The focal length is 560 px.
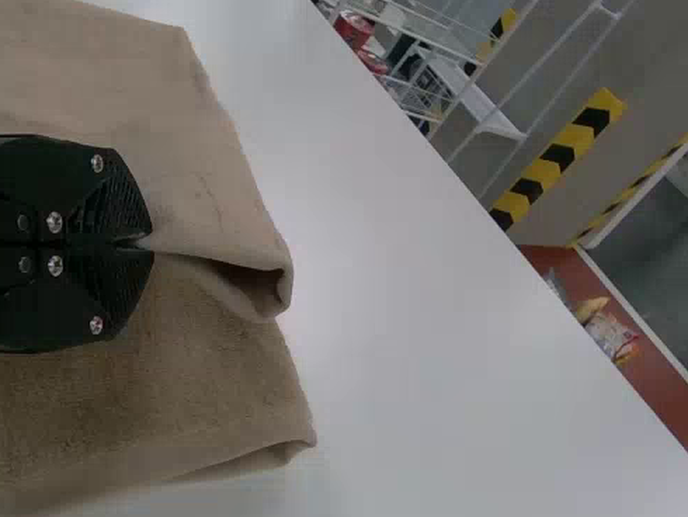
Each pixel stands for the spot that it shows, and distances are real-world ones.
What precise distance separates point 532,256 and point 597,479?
2.43 meters

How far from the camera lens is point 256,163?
0.47 meters

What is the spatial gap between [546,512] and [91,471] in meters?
0.28

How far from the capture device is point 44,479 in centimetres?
21.7

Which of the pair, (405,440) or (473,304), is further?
(473,304)

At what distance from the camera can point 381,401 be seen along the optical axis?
36.0 centimetres

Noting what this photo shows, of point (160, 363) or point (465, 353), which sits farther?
point (465, 353)

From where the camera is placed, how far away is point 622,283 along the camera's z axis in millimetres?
3146

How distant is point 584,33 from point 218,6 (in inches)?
74.60

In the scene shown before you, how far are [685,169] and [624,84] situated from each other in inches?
193.59

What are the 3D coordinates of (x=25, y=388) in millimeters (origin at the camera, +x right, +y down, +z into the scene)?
(-134, 55, 231)

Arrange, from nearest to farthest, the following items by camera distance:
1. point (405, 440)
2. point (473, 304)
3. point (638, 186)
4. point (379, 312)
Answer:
point (405, 440) → point (379, 312) → point (473, 304) → point (638, 186)

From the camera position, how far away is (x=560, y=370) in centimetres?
49.3

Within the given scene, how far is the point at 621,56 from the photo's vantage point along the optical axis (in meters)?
2.04

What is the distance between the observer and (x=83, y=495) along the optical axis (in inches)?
8.79

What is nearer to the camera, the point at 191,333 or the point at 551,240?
the point at 191,333

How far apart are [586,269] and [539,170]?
90.8 centimetres

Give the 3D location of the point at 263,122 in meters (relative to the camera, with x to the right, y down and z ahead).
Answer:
(-0.078, -0.131, 0.530)

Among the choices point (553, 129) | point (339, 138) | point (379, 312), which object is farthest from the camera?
point (553, 129)

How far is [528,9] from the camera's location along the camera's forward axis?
6.153ft

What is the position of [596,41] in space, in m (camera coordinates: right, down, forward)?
(0.956, -0.826, 2.074)

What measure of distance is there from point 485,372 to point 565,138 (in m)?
2.03

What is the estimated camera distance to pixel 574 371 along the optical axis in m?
0.50
